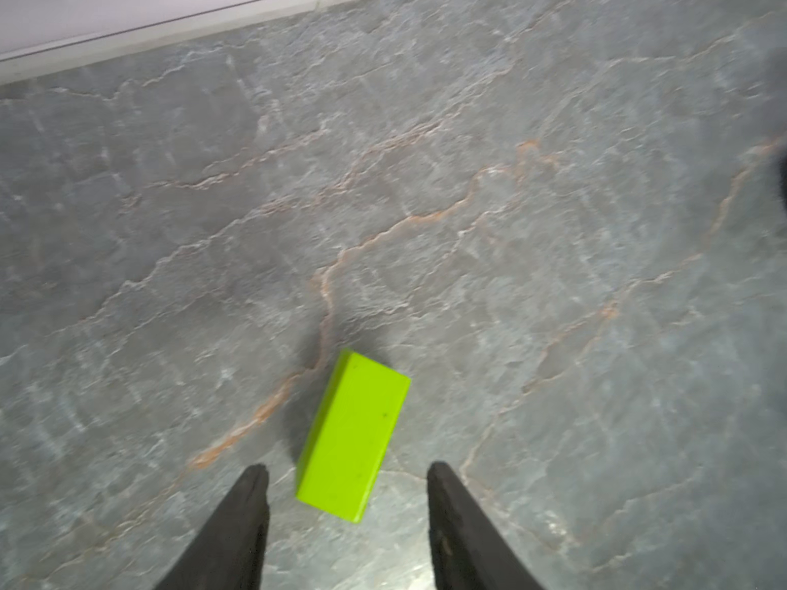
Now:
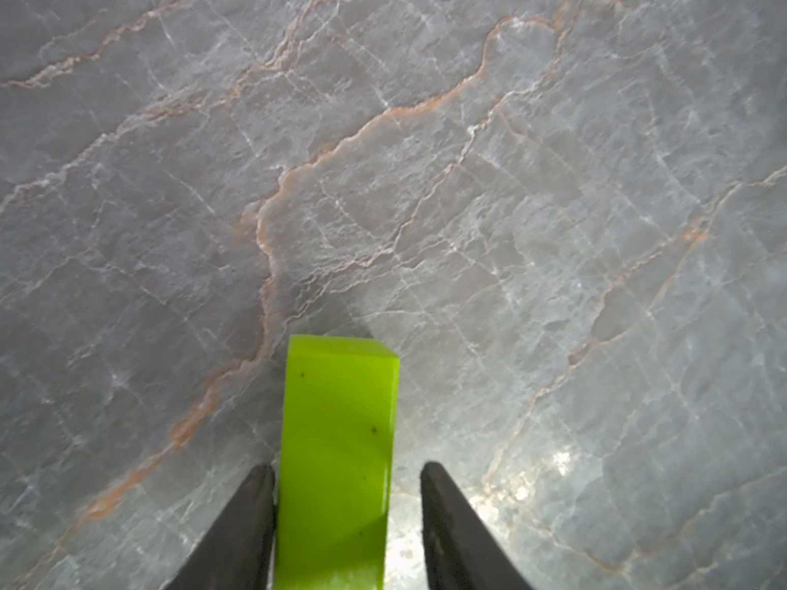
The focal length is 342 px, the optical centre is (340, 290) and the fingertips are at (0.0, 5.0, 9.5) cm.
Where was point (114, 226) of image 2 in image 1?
[236, 275]
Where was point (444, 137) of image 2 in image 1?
[443, 236]
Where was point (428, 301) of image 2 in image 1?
[428, 340]
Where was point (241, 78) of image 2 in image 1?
[321, 192]
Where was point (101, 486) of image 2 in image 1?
[206, 445]
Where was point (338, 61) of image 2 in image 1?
[380, 186]
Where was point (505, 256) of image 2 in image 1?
[480, 315]
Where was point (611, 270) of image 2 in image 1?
[551, 330]
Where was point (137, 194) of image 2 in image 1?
[251, 257]
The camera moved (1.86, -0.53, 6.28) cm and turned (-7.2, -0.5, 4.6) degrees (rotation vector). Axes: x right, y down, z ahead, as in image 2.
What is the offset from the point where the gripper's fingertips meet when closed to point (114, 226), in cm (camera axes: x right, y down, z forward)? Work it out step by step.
Match in image 1: (236, 275)
Lens distortion: small
With the camera's turn undone = (236, 275) rotated by (7.2, 0.5, -4.6) degrees = (235, 240)
Shift in x = 235 − 114 = 121 px
Pixels from centre = 235 − 340 = -105 px
Depth = (focal length × move right − pixels from centre × move ahead) / shift = (342 × 1.86 − (-105) × 6.28) / 121 = (636.12 − (-659.4)) / 121 = 1295.52 / 121 = 10.7 cm
Right of the camera = (x − centre x) × depth / focal length = (114 − 340) × 10.7 / 342 = -7.1 cm
Down from the camera = (y − centre y) × depth / focal length = (226 − 290) × 10.7 / 342 = -2.0 cm
From the fingertips = (right, down, depth) − fingertips = (-7.1, -2.0, 10.7) − (0.0, 5.0, 9.5) = (-7.1, -7.0, 1.2) cm
Between the fingers? no
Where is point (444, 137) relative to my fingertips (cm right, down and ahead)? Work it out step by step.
Match in image 1: (443, 236)
Lens distortion: small
With the camera's turn undone = (443, 236) rotated by (7.2, 0.5, -4.6) degrees = (443, 182)
Shift in y = 182 − 137 = 45 px
Pixels from centre = 182 − 290 = -108 px
Depth = (focal length × move down − pixels from centre × move ahead) / shift = (342 × (-0.53) − (-108) × 6.28) / 45 = (-181.26 − (-678.24)) / 45 = 496.98 / 45 = 11.0 cm
Right of the camera ≈ 3.3 cm
Down from the camera ≈ -4.6 cm
From the fingertips = (right, down, depth) − fingertips = (3.3, -4.6, 11.0) − (0.0, 5.0, 9.5) = (3.3, -9.6, 1.5) cm
Between the fingers? no
